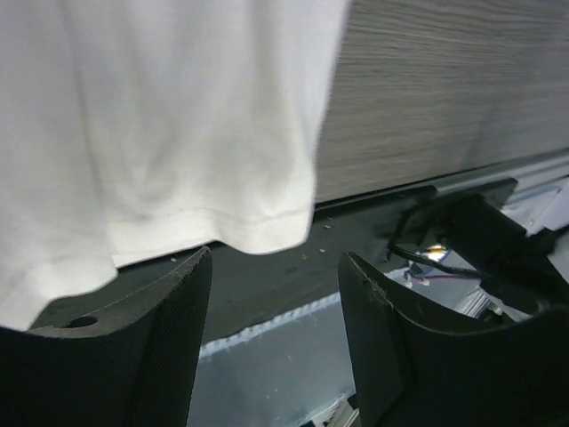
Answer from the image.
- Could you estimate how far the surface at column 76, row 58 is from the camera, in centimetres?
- Approx. 13 centimetres
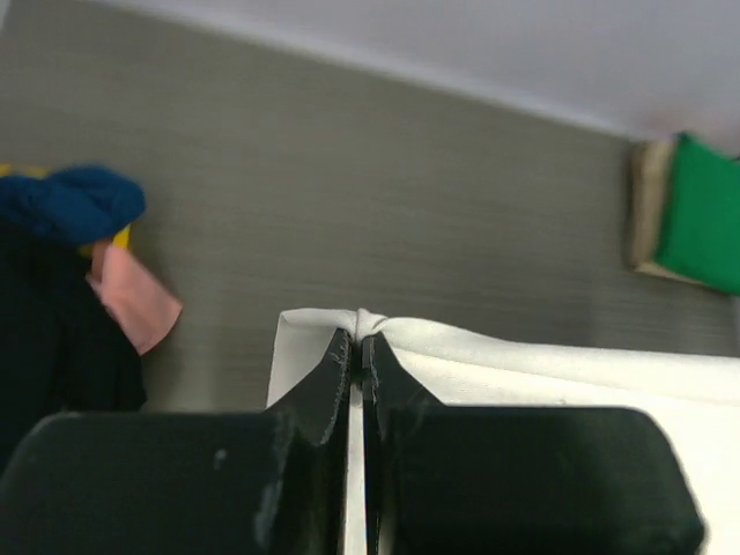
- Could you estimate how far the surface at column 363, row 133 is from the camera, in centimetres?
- Approx. 61 centimetres
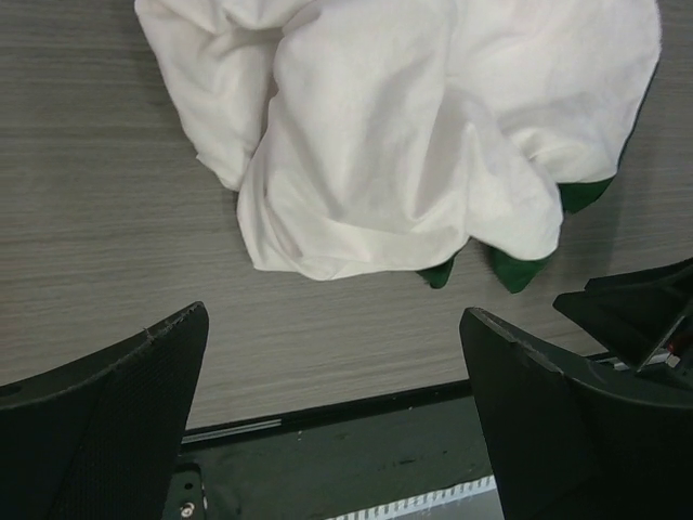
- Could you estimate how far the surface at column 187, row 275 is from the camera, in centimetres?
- Approx. 31 centimetres
